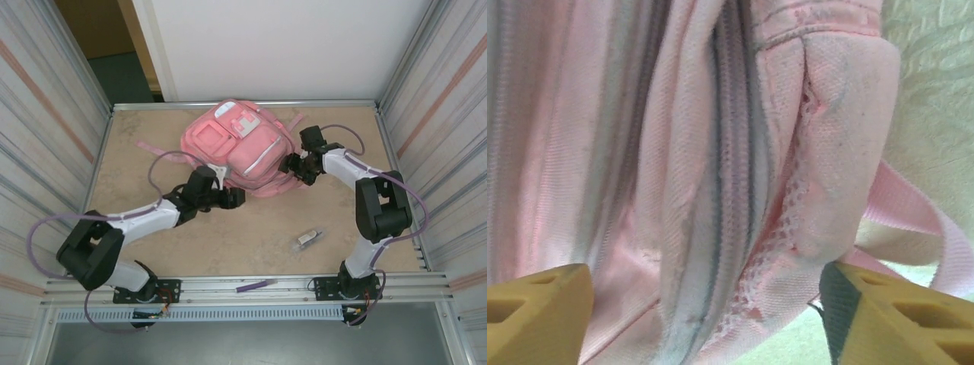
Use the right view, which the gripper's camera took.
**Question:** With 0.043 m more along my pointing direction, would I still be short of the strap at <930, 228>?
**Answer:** No.

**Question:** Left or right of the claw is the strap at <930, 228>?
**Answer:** Right.

